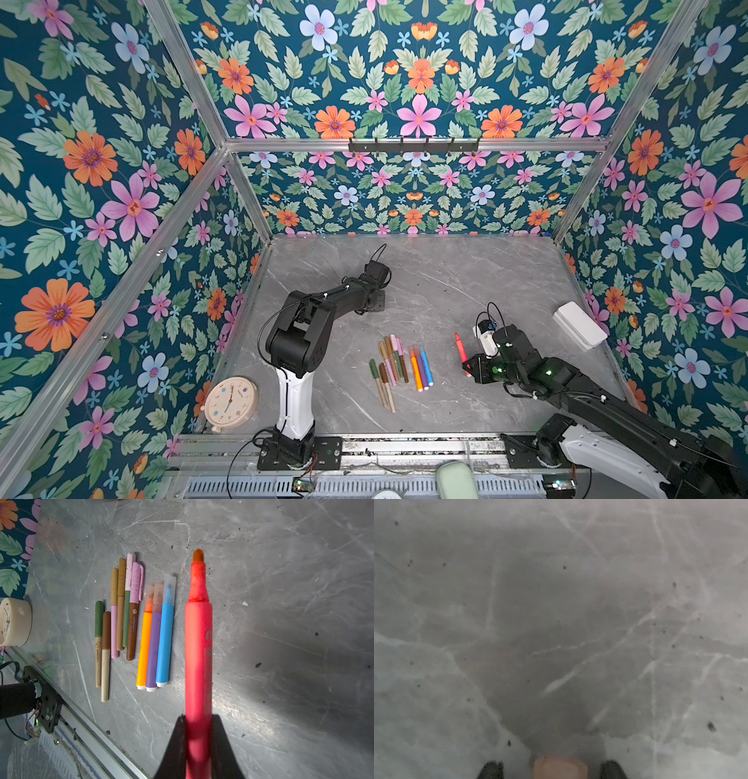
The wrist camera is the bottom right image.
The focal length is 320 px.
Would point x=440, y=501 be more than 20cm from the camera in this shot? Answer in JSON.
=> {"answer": false}
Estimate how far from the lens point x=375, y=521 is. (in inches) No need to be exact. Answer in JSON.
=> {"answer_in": 4}
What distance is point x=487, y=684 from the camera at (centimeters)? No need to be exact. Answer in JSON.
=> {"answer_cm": 10}
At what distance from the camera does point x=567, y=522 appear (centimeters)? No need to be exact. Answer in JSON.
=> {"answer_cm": 10}
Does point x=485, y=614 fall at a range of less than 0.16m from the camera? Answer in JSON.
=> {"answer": true}
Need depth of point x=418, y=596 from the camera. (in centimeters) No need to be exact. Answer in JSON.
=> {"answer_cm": 10}
